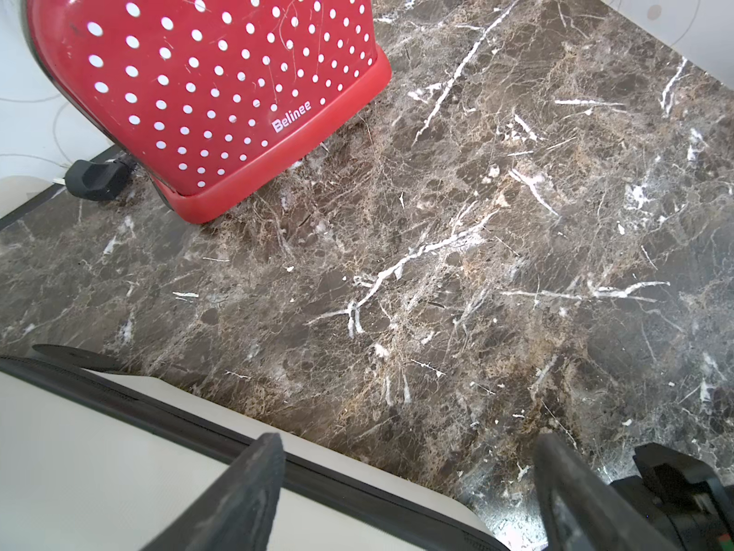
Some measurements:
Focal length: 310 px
* **camera depth of the red dotted toaster at (x=211, y=95):** 24.3 cm
* **the black plug at (x=96, y=179) width, estimated:** 3.6 cm
* **measured depth of the black plug at (x=96, y=179):** 31.6 cm
